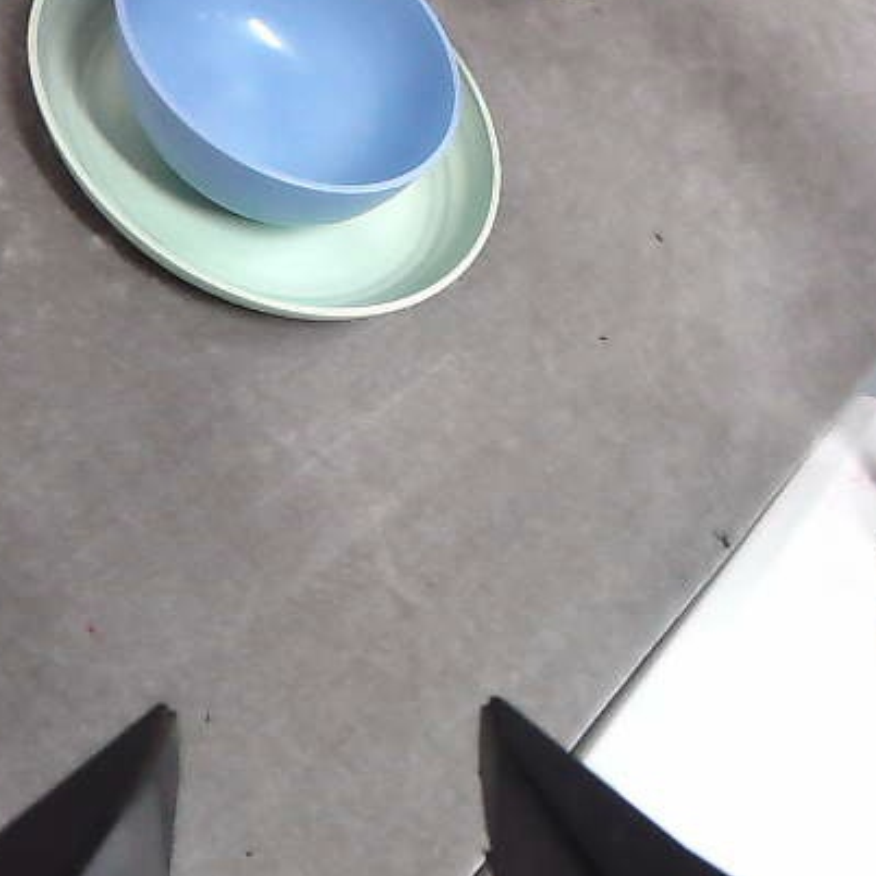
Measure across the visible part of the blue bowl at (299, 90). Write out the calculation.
True span ~ 13.2 cm
Edges: (131, 96), (458, 96)
Span in pixels = 458 - 131 = 327 px
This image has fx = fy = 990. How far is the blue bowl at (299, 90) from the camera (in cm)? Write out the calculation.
Distance from the camera = focal length * true span / span in pixels = 990 * 13.2 / 327 = 40.0 cm
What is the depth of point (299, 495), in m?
0.367
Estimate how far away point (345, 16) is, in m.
0.427
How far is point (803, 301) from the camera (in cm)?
52.6
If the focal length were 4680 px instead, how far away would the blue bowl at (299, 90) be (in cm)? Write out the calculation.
Distance from the camera = focal length * true span / span in pixels = 4680 * 13.2 / 327 = 188.9 cm
